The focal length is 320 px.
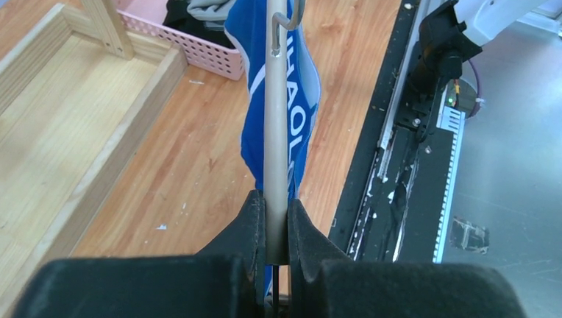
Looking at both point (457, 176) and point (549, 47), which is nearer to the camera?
point (457, 176)

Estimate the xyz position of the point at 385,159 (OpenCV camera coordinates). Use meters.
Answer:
(0.170, 0.001, 0.516)

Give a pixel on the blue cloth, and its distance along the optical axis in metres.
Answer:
(292, 93), 0.156 metres

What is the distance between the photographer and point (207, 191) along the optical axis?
474 millimetres

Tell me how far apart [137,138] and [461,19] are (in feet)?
1.627

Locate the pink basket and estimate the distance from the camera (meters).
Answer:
(185, 48), 0.521 meters

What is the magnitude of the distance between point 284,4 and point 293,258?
0.405 ft

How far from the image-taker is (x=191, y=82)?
1.808 feet

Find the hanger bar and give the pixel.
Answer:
[276, 152]

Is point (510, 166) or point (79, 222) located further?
point (510, 166)

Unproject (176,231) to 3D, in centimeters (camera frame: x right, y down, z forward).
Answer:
(-14.8, 10.3, 44.8)

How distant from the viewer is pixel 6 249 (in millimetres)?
418

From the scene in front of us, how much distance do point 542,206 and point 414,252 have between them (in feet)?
0.777

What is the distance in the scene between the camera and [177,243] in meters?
0.441

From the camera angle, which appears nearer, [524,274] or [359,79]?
[524,274]

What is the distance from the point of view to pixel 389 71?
0.604 meters

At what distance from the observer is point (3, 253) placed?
16.35 inches

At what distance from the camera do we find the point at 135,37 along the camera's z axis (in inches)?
20.54

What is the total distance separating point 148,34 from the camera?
517 mm

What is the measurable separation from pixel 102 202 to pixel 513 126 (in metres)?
0.687
